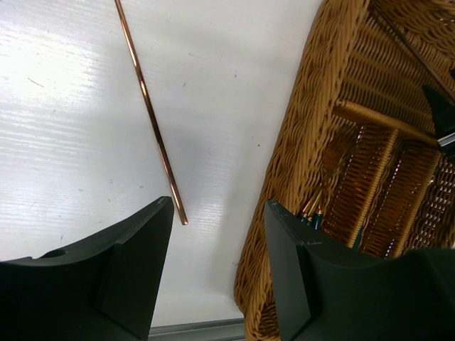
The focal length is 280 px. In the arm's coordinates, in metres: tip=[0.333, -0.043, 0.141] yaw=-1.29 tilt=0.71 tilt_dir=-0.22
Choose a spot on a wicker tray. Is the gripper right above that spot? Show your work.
Wicker tray: at (298, 142)
Going straight down, the gripper lands at: (170, 155)
Offset right in the picture ≈ 0.111 m
Offset up in the picture ≈ 0.014 m
Picture right, in the arm's axes = (cos(yaw), sin(yaw)) = (cos(-1.29), sin(-1.29)) = (0.277, -0.961)
Picture up, in the arm's axes = (-sin(yaw), cos(yaw)) = (0.961, 0.277)
Move = offset right * picture right + offset up * picture up = 0.111 * (0.277, -0.961) + 0.014 * (0.961, 0.277) = (0.044, -0.103) m
Target = tip + move = (0.333, -0.043) + (0.044, -0.103) = (0.377, -0.146) m
Length of the move = sqrt(0.044^2 + (-0.103)^2) = 0.112 m
Lined up (within 0.02 m)? 0.112 >= 0.02, so no
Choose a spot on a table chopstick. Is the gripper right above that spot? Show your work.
Table chopstick: at (157, 133)
Going straight down, the gripper lands at: (170, 155)
Offset right in the picture ≈ -0.011 m
Offset up in the picture ≈ 0.022 m
Picture right, in the arm's axes = (cos(yaw), sin(yaw)) = (cos(-1.29), sin(-1.29)) = (0.277, -0.961)
Picture up, in the arm's axes = (-sin(yaw), cos(yaw)) = (0.961, 0.277)
Move = offset right * picture right + offset up * picture up = -0.011 * (0.277, -0.961) + 0.022 * (0.961, 0.277) = (0.018, 0.017) m
Target = tip + move = (0.333, -0.043) + (0.018, 0.017) = (0.351, -0.026) m
Length of the move = sqrt(0.018^2 + 0.017^2) = 0.025 m
Lined up (within 0.02 m)? 0.025 >= 0.02, so no
